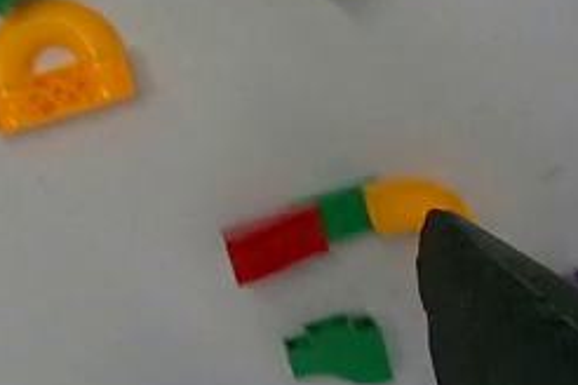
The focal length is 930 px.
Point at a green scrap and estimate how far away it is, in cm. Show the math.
Location: (344, 348)
Opposite edges: (287, 349), (386, 349)
Apparent size = 386 − 287 = 99 px
True size ≈ 3.2 cm
Depth = focal length × true size / apparent size = 930 × 3.2 / 99 = 30.1 cm
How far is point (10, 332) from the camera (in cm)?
31.2
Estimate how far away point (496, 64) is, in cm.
31.1
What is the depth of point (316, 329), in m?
0.30
